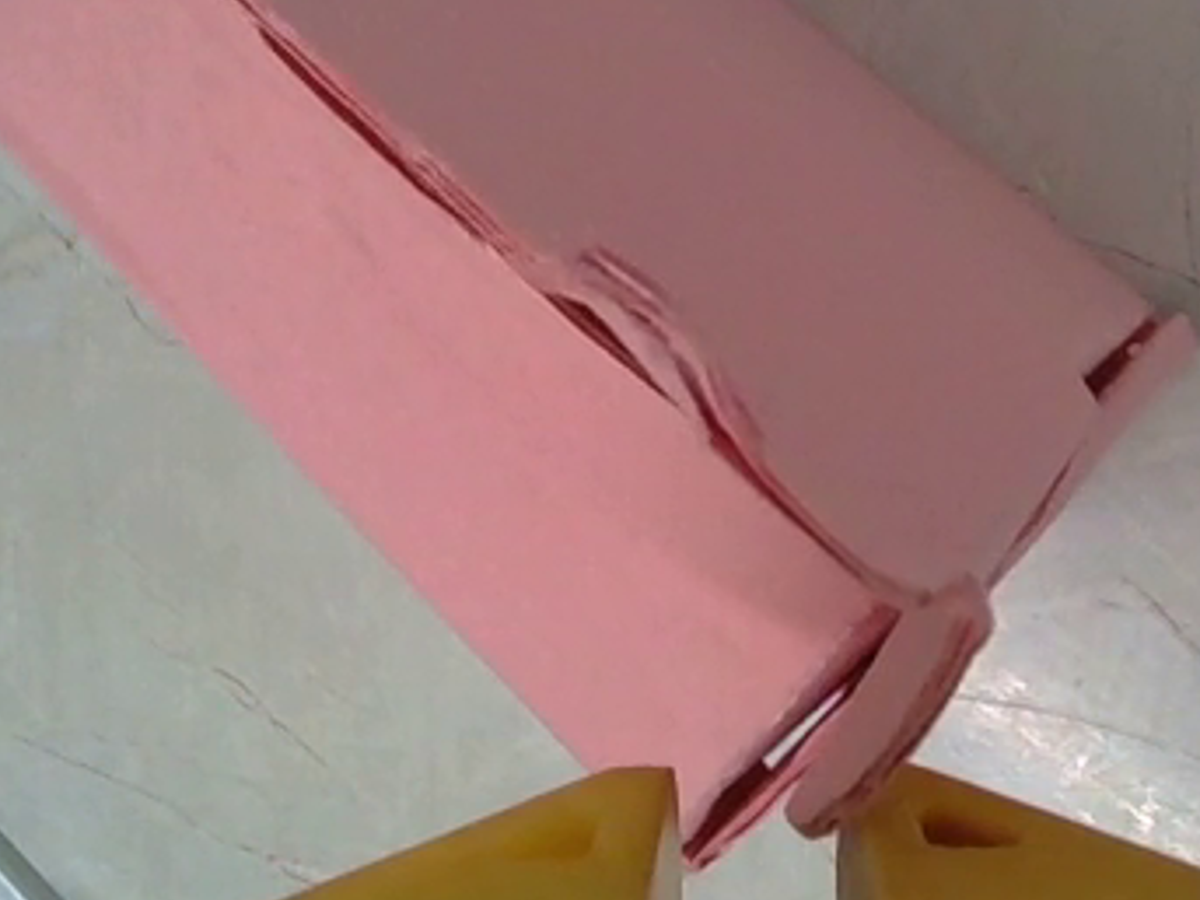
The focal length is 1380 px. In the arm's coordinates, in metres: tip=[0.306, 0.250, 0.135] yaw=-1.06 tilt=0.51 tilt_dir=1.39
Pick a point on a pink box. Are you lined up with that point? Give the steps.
Pink box: at (652, 334)
Spot straight below the gripper: (1075, 450)
Offset right in the picture ≈ -0.008 m
Offset up in the picture ≈ 0.034 m
Picture right, in the arm's axes = (cos(yaw), sin(yaw)) = (cos(-1.06), sin(-1.06)) = (0.489, -0.872)
Picture up, in the arm's axes = (-sin(yaw), cos(yaw)) = (0.872, 0.489)
Move = offset right · picture right + offset up · picture up = -0.008 · (0.489, -0.872) + 0.034 · (0.872, 0.489) = (0.026, 0.024) m
Target = tip + move = (0.306, 0.250) + (0.026, 0.024) = (0.332, 0.274) m
Length of the move = √(0.026² + 0.024²) = 0.035 m
Lined up (within 0.02 m)? 0.035 ≥ 0.02, so no
